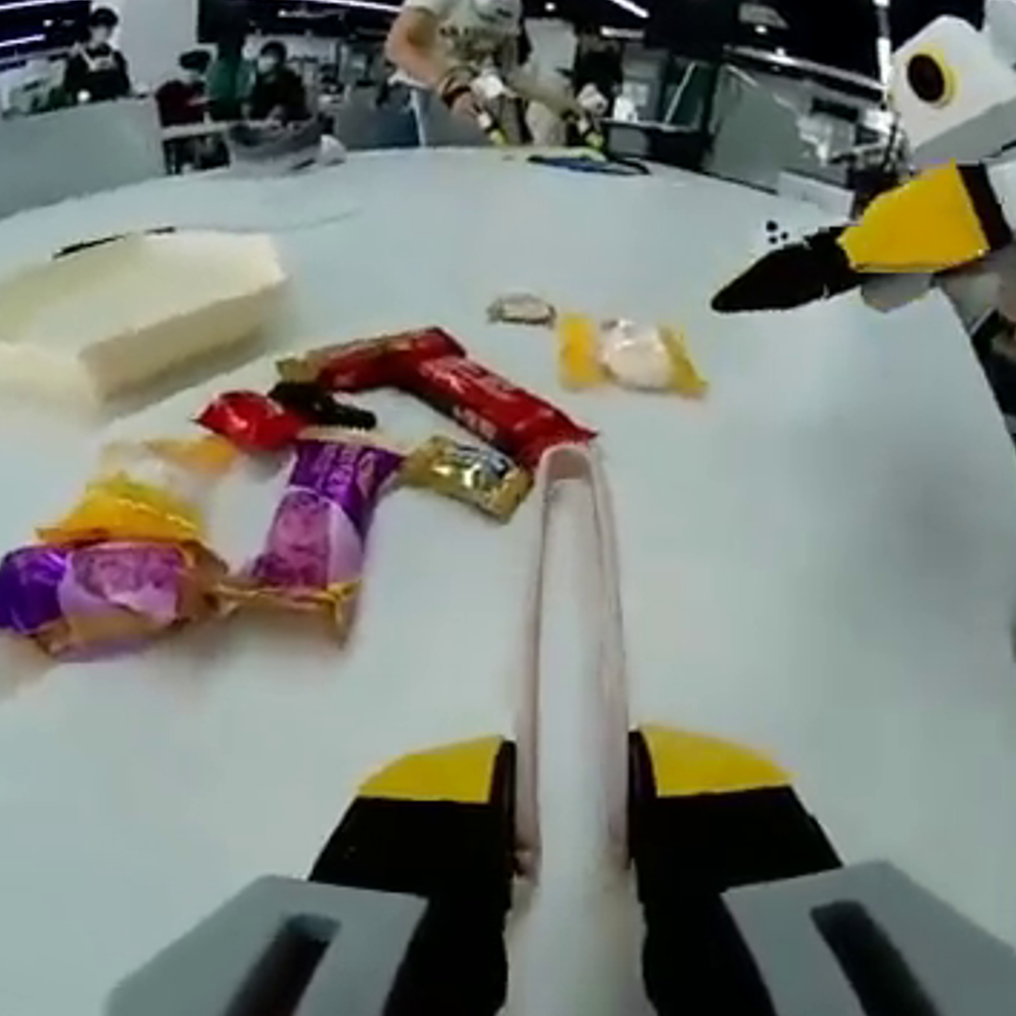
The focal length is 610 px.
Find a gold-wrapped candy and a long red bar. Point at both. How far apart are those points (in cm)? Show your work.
Gold-wrapped candy: at (466, 477), depth ≈ 20.2 cm
Long red bar: at (486, 397), depth ≈ 24.0 cm
Difference in the image plane ≈ 3.1 cm
Depth difference = 24.0 - 20.2 = 3.8 cm
Total distance = sqrt(difference in the image plane^2 + depth difference^2) = sqrt(3.1^2 + 3.8^2) = 4.9 cm
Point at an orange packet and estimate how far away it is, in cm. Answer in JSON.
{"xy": [629, 351], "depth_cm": 29.5}
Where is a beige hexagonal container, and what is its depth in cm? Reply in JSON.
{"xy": [127, 311], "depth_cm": 29.5}
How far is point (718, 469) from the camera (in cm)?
24.5
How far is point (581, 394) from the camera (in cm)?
28.4
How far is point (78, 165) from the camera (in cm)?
71.5
